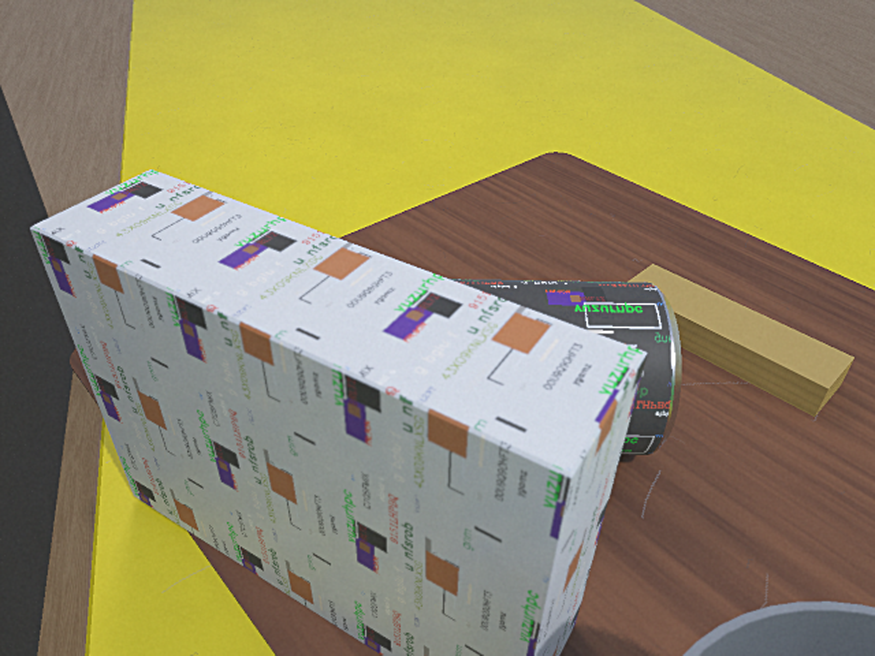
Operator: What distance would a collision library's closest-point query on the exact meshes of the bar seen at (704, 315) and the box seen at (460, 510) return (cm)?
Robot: Approx. 17 centimetres.
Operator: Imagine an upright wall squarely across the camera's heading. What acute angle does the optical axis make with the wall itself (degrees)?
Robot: Approx. 51°.
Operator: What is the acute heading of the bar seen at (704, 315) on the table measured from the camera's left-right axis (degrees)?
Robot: Approx. 45°.
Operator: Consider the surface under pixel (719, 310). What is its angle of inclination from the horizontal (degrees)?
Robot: Approx. 0°.
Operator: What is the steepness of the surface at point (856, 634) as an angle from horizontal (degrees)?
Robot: Approx. 90°.
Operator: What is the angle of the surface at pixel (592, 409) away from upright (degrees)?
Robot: Approx. 90°.
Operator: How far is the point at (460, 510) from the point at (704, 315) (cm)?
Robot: Approx. 24 centimetres.
